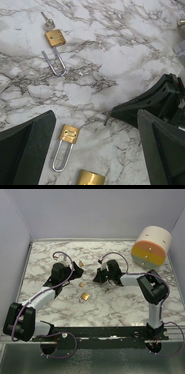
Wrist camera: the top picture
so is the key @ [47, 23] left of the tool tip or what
Yes.

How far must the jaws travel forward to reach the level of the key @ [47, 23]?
190 mm.

